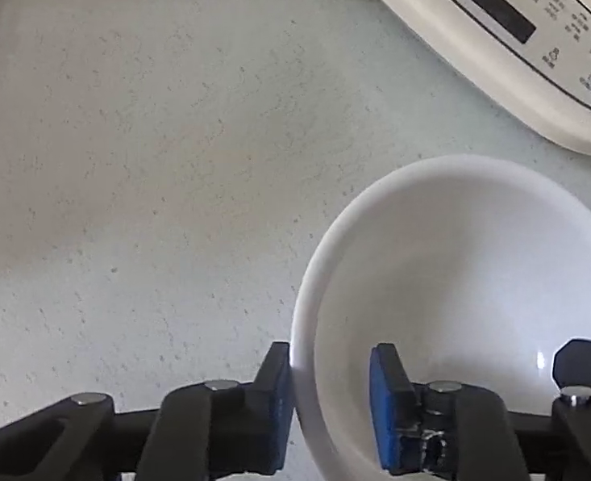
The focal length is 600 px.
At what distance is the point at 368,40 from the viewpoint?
237 mm

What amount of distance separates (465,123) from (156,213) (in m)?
0.128

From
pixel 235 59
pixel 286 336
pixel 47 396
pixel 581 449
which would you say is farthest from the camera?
pixel 235 59

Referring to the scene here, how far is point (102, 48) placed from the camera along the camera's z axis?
0.213 meters

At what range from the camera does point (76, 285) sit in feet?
0.624

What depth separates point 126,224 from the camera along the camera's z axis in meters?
0.199

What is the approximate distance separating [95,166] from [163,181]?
25 mm

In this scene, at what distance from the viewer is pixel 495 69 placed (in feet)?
0.672

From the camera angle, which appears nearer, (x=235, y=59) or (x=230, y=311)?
(x=230, y=311)

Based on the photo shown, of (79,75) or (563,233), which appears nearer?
(563,233)

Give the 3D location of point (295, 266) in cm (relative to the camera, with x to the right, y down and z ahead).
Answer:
(0.0, 0.9, 20.7)

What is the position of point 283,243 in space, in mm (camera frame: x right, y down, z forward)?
(-4, 1, 208)

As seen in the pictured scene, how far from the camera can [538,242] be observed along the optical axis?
18.5 cm

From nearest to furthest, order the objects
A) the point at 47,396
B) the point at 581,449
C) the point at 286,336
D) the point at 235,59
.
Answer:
the point at 581,449 < the point at 47,396 < the point at 286,336 < the point at 235,59

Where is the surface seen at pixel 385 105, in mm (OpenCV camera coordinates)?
(35, -53, 231)

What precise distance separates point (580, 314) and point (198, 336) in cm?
12.7

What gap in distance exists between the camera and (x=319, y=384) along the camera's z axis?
14.4cm

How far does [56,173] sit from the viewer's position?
0.649 ft

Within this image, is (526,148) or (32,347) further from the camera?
(526,148)

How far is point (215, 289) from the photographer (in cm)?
19.9

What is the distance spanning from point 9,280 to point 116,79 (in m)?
0.082

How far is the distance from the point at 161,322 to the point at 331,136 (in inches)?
3.61

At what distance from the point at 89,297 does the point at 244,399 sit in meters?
0.099
